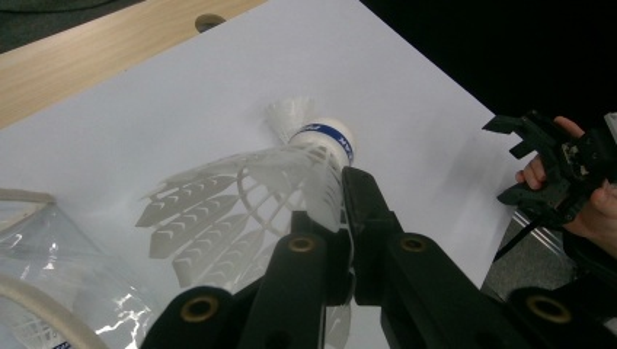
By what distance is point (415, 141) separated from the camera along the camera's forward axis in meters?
0.464

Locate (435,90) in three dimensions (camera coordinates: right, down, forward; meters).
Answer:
(0.211, -0.140, 0.524)

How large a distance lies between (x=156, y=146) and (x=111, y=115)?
5.9 cm

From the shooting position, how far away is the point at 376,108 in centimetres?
46.8

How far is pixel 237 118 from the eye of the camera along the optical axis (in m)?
0.389

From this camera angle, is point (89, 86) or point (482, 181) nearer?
point (89, 86)

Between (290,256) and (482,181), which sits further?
(482,181)

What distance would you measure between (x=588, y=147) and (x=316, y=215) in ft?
1.337

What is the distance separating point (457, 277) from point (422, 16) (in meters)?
0.698

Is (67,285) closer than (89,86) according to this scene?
Yes

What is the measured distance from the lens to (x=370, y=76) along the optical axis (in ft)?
1.613

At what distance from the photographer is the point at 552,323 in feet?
0.170

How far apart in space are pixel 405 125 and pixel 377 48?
14.9cm

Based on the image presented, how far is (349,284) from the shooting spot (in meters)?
0.083

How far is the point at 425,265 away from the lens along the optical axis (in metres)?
0.064

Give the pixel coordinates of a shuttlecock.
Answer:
[291,170]

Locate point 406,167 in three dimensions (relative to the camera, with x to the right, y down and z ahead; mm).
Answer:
(136, -10, 440)

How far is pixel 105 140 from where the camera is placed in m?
0.329
